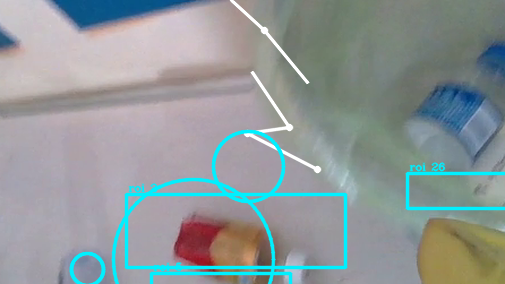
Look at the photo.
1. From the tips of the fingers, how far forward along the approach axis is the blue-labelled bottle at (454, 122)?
22.3 centimeters along the approach axis.
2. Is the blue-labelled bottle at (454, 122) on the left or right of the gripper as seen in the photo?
Right, I think.
